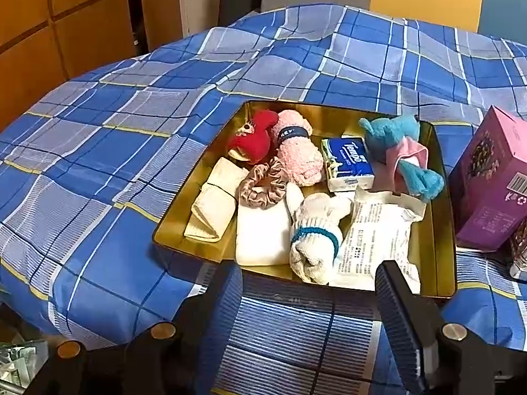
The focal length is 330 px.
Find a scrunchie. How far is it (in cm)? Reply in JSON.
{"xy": [264, 185], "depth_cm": 37.2}
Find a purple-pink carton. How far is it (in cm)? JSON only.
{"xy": [499, 179], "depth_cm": 26.6}
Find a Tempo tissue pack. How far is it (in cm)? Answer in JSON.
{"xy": [348, 163], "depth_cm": 38.0}
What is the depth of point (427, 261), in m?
0.310
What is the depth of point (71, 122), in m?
0.524
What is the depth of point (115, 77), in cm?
67.1
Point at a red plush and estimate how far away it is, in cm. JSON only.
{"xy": [253, 136], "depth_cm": 41.0}
